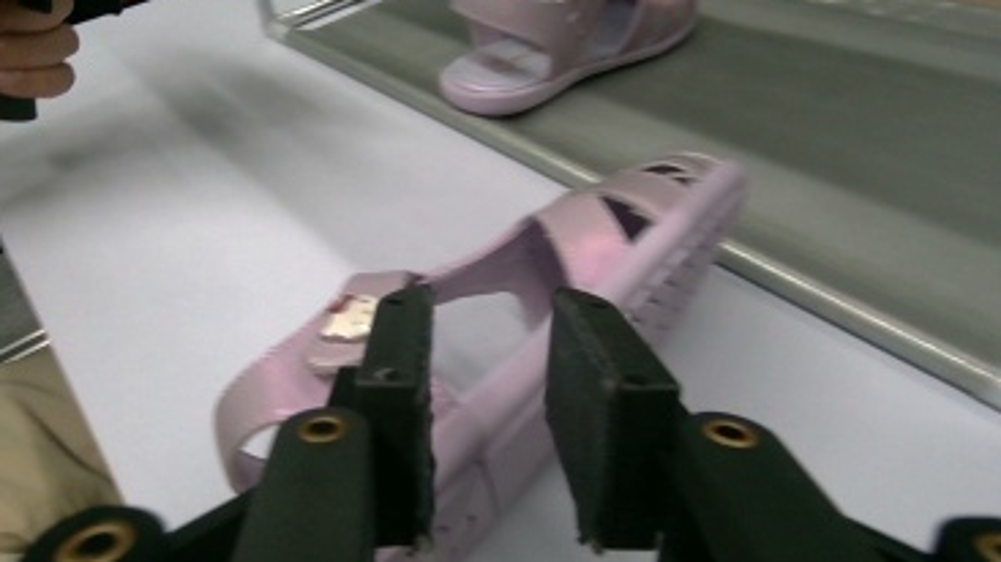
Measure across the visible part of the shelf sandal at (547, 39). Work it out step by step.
Real size: about 12.3 cm
Opposite edges: (473, 39), (683, 39)
Size in pixels = 683 - 473 = 210 px
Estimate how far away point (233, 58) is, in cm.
42.3
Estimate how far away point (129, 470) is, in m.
0.193
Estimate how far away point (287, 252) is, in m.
0.262
